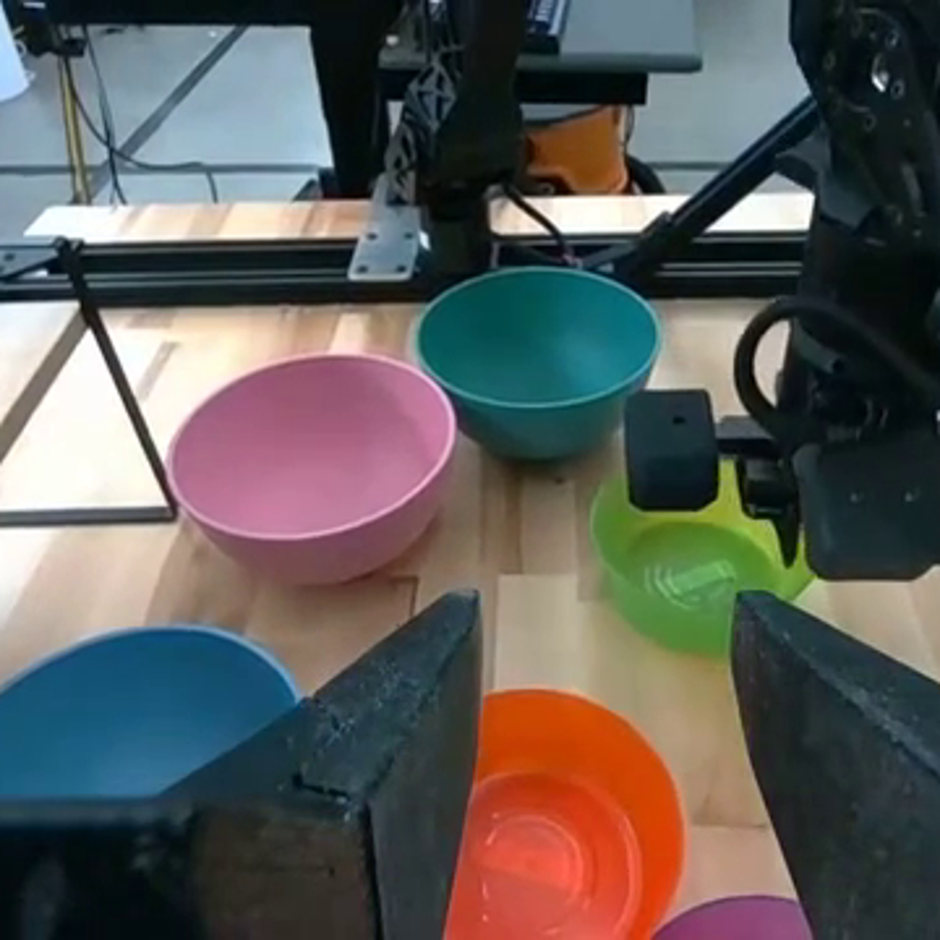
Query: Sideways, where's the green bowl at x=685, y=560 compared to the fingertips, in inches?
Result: Right by 2.9 in.
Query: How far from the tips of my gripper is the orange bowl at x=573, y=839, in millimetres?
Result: 283 mm.
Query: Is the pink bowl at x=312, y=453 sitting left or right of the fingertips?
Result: Left.
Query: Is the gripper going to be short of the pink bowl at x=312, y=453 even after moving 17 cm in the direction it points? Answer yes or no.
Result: Yes.
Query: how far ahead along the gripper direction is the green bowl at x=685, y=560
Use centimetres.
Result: 33.5 cm.
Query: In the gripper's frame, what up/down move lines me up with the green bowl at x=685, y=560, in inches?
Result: Down by 5.9 in.
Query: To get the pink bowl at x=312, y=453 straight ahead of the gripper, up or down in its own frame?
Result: Down.
